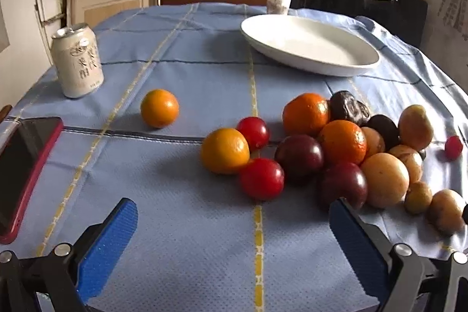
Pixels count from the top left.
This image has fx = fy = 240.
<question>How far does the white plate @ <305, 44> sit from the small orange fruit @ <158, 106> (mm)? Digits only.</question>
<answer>329</answer>
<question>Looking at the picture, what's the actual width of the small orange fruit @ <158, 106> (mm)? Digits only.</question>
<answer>38</answer>
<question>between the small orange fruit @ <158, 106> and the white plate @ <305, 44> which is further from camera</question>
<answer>white plate</answer>
